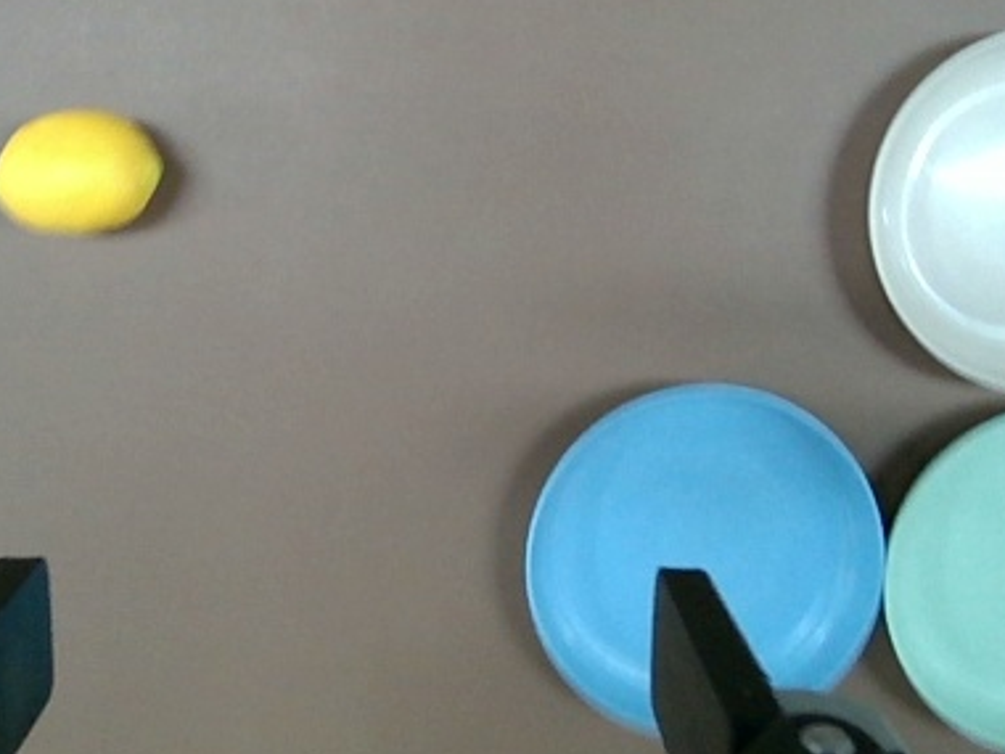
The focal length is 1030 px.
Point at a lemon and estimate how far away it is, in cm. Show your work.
Position in the image: (78, 173)
Edges: (76, 109), (76, 234)
Size in pixels = 234 - 109 = 125 px
True size: about 6.5 cm
Depth = focal length * true size / size in pixels = 1030 * 6.5 / 125 = 53.6 cm
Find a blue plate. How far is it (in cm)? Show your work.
Position in the image: (712, 477)
Edges: (529, 594), (875, 507)
Size in pixels = sqrt((875 - 529)^2 + (594 - 507)^2) = 357 px
True size: about 19.6 cm
Depth = focal length * true size / size in pixels = 1030 * 19.6 / 357 = 56.5 cm
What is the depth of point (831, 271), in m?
0.572
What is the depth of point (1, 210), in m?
0.575
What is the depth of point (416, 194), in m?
0.573
